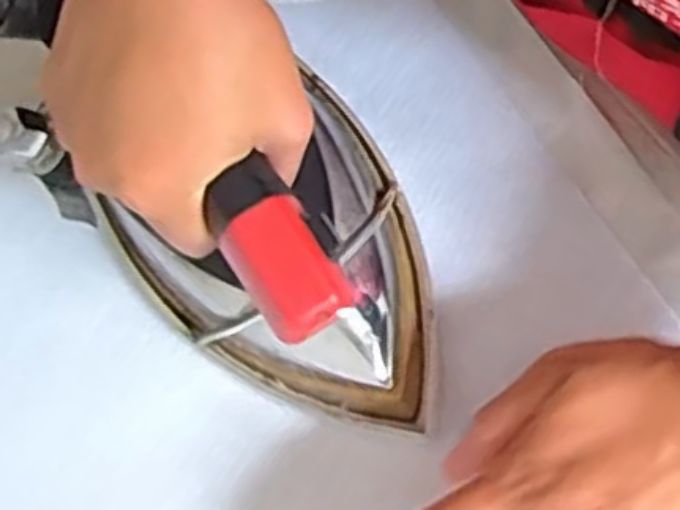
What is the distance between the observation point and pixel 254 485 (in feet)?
1.37

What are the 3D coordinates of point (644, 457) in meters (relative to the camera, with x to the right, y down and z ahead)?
(0.108, 0.070, 0.328)

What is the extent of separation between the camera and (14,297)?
475 mm

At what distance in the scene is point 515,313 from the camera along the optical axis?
0.42 m

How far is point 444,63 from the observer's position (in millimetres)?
483

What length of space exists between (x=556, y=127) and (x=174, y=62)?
211 mm

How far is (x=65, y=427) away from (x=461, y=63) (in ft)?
0.82

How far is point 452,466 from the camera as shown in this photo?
36.6cm

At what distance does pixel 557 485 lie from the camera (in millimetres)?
335

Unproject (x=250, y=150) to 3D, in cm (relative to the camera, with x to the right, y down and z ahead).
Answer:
(-2.9, -3.7, 33.5)

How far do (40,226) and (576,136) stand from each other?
264 millimetres

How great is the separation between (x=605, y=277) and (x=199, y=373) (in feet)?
0.61

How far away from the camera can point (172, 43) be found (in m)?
0.32

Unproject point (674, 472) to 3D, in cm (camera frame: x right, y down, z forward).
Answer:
(11.8, 7.6, 32.5)

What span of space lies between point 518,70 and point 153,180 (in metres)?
0.22

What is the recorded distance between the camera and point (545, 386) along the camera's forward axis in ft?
1.15

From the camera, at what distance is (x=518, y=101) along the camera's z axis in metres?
0.46
